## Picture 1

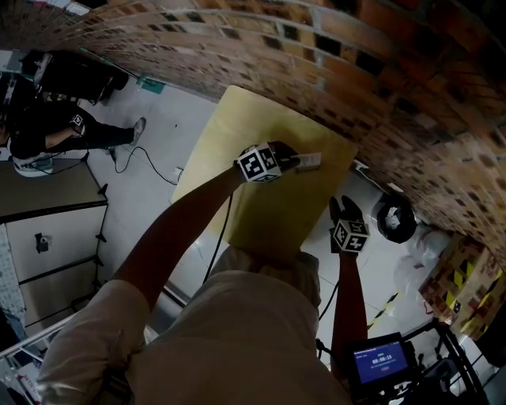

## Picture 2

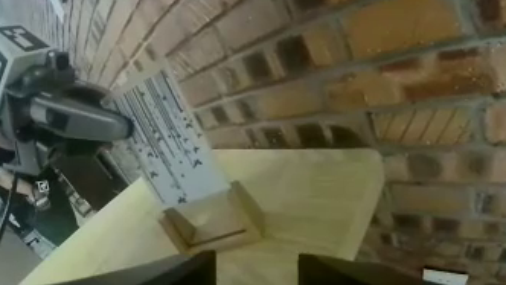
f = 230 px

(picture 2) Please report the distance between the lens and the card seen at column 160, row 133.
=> Approximately 0.214 m
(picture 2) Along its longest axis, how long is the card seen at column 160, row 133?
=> Approximately 0.133 m
